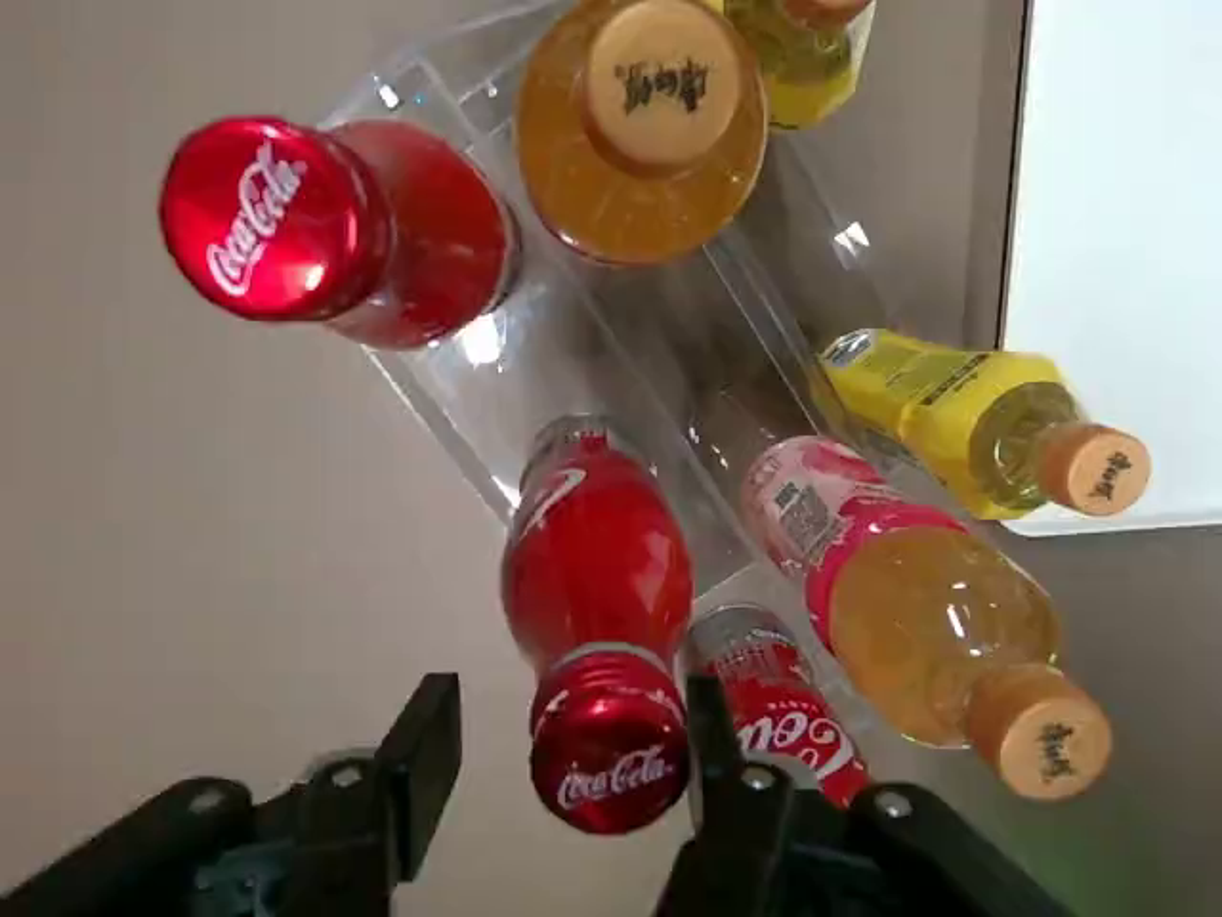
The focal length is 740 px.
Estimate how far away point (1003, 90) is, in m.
0.413
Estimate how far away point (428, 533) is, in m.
0.459
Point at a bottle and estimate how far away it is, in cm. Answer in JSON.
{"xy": [642, 109], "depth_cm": 13.7}
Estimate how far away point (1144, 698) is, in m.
0.523
